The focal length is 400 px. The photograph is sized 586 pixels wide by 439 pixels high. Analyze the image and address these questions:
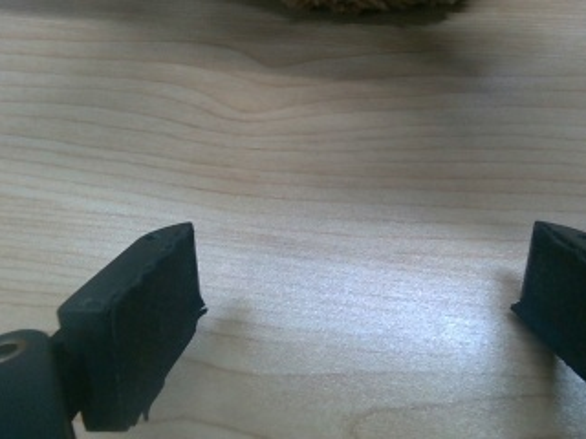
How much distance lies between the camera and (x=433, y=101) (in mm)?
139

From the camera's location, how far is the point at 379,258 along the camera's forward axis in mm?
112

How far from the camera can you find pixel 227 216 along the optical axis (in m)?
0.128

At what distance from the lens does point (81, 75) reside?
17.8 cm

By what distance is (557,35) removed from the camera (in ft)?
0.478

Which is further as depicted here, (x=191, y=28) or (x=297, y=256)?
(x=191, y=28)

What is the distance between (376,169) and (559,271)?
0.065 metres

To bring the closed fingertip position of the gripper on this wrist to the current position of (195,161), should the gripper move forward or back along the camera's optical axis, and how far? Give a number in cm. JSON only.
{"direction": "forward", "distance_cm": 3.1}

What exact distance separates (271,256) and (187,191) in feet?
0.129

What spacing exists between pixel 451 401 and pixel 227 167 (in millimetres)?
98

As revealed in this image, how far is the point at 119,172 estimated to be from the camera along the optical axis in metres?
0.144

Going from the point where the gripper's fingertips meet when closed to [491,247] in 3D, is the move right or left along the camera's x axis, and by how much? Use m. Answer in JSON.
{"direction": "right", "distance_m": 0.037}

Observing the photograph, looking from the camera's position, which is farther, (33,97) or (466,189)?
(33,97)

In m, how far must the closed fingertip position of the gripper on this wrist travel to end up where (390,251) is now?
0.010

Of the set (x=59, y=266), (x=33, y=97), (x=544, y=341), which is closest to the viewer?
(x=544, y=341)

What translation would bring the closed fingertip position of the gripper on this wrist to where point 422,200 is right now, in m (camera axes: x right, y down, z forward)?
(0.021, -0.012, 0.007)

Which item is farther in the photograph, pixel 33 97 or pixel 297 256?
pixel 33 97

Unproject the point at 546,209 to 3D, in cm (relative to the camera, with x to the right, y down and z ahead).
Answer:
(7.4, -0.3, 11.0)

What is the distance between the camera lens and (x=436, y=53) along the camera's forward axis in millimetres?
151

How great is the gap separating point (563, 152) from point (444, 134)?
0.122 ft

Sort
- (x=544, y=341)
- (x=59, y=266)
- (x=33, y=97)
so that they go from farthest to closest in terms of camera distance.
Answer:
(x=33, y=97)
(x=59, y=266)
(x=544, y=341)

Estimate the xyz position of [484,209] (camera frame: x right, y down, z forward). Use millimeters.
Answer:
(56, -3, 113)

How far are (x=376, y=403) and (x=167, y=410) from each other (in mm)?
51

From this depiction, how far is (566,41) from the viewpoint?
0.471ft

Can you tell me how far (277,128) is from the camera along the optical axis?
14.4 cm

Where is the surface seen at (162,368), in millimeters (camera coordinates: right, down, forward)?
(-24, 28, 76)
